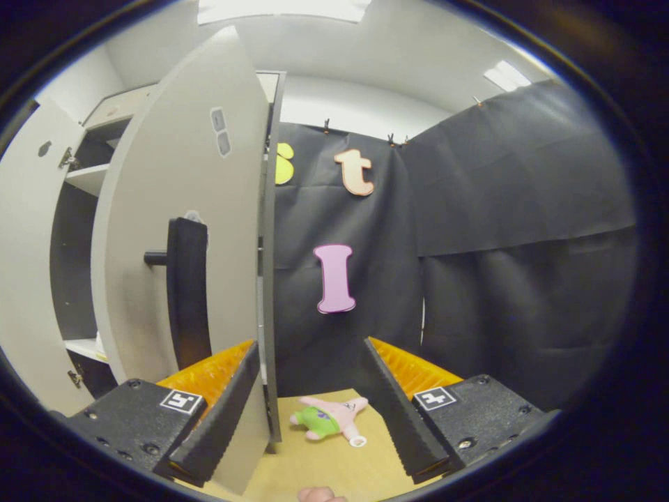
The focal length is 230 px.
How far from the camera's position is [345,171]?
3.433 ft

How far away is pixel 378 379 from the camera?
104 mm

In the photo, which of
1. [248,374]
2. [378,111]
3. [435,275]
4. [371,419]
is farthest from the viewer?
[378,111]

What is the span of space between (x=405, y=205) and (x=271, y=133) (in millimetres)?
880

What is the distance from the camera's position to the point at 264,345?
0.32 m

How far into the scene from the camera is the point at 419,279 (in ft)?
3.37

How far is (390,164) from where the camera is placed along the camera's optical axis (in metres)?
1.13

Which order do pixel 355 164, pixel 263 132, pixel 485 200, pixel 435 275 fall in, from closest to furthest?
pixel 263 132
pixel 485 200
pixel 435 275
pixel 355 164

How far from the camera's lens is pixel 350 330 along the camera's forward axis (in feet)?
2.98

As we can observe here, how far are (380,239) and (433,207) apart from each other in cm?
31.6

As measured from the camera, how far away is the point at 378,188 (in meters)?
1.07

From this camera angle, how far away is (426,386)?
82mm

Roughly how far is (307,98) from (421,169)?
0.85 metres

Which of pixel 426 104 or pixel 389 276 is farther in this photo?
pixel 426 104

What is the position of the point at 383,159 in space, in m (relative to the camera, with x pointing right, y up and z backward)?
(0.290, 0.578, -1.140)

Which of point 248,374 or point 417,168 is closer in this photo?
point 248,374

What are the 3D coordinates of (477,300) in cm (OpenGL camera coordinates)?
(58.2, -21.6, -74.6)

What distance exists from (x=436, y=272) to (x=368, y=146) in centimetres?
84.8

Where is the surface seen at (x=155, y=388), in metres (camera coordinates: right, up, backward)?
(-0.074, -0.068, -0.054)

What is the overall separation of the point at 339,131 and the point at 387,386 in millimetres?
1323

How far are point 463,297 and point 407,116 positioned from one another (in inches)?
53.86

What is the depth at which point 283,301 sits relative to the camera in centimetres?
84.9

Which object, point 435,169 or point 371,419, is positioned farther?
point 435,169
